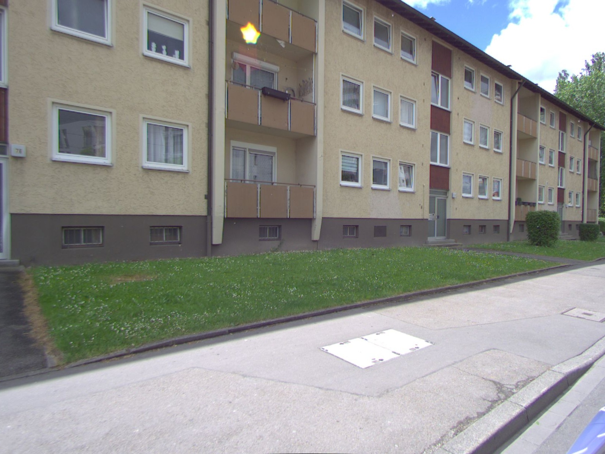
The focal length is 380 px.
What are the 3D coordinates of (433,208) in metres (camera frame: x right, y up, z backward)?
(6.34, 0.87, -18.00)

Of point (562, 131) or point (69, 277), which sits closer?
point (69, 277)

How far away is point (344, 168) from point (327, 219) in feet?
6.89

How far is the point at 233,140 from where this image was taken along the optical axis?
12276 millimetres

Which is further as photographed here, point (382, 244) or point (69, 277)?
point (382, 244)

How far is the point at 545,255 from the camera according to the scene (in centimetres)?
1430

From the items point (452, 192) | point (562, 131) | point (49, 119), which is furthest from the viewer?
point (562, 131)

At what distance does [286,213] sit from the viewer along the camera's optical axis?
12.2 m

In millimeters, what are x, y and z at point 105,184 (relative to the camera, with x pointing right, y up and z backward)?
(-4720, 994, -9134)

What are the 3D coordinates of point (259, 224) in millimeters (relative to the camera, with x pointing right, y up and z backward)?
(-1334, 60, -11794)

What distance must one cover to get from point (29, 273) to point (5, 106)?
3.57m

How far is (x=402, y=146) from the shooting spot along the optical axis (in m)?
16.1

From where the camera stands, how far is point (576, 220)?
101ft

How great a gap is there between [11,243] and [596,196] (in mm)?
43074

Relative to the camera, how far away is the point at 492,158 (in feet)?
69.9

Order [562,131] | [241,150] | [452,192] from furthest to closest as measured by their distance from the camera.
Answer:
1. [562,131]
2. [452,192]
3. [241,150]

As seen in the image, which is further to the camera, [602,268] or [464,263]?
[602,268]

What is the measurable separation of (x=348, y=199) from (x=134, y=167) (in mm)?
7570

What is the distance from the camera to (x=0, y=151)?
8.04 metres

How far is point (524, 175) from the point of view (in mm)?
25058

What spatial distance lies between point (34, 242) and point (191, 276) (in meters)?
4.03

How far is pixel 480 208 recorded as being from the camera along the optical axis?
67.1ft

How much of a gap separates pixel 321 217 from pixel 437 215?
309 inches
